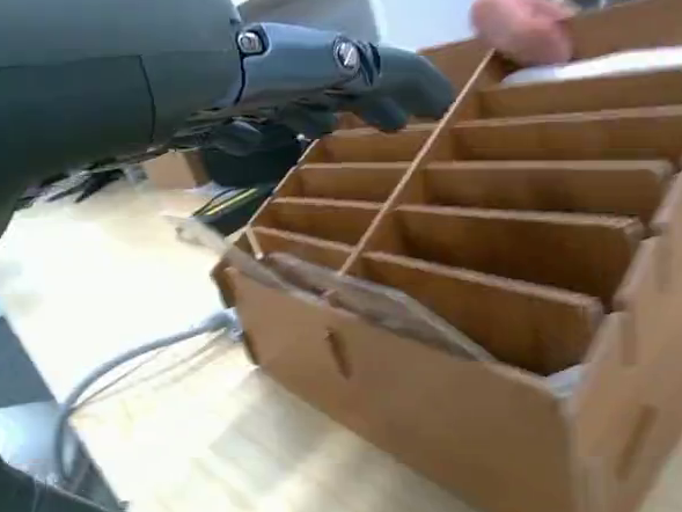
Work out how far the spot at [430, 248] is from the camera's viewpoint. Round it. The depth of the spot at [430, 248] is 20 centimeters.
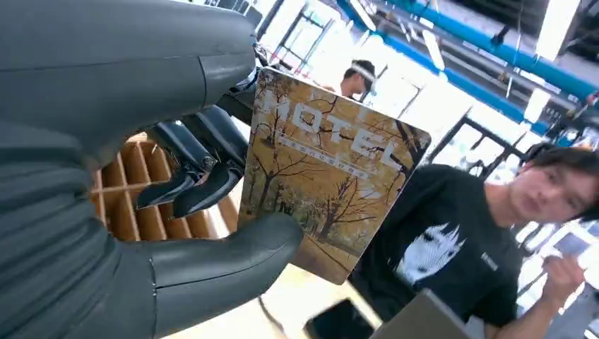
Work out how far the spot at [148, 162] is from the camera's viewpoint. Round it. The depth of the spot at [148, 162] is 41 centimeters.
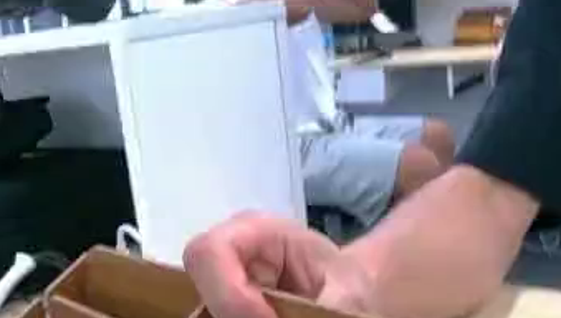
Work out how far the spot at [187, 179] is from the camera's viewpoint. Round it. The depth of the spot at [187, 179] is 54 centimeters.
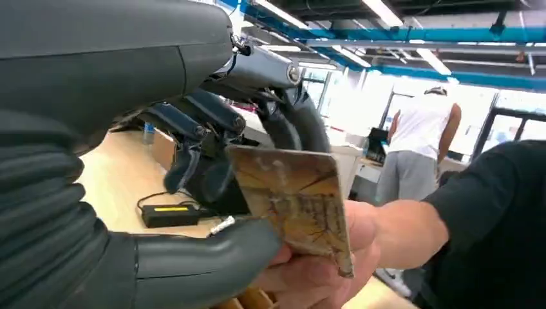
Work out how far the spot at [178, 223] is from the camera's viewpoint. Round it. The depth of the spot at [178, 223] is 57 centimeters.
